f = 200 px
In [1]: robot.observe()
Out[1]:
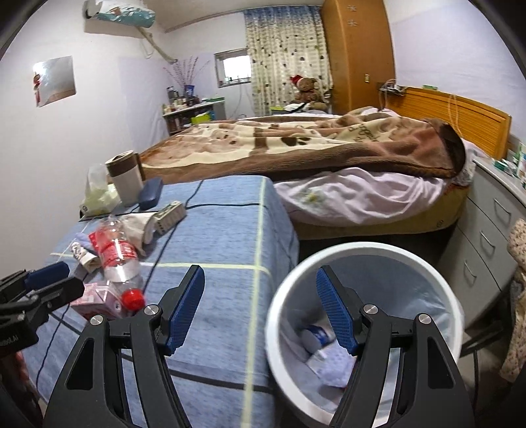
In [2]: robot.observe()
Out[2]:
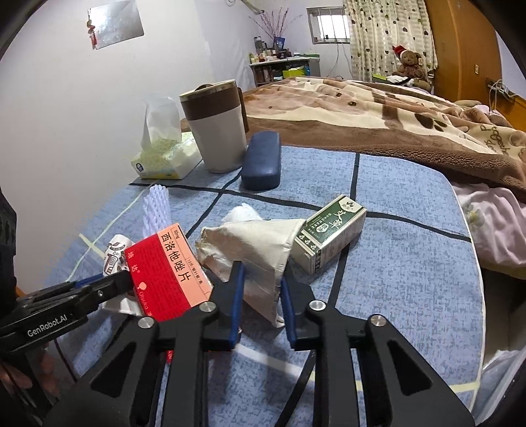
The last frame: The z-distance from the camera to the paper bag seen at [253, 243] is 114mm.
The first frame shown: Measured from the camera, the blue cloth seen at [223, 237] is 315mm away.
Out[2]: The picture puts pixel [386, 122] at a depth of 479mm.
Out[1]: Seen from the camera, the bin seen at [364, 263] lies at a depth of 256mm.
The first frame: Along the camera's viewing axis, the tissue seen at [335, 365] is 183mm out.
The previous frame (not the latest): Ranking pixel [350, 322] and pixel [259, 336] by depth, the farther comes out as pixel [259, 336].
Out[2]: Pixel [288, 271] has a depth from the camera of 103mm.
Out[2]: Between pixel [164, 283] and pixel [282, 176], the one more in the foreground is pixel [164, 283].
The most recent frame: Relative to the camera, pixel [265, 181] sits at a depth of 241mm.
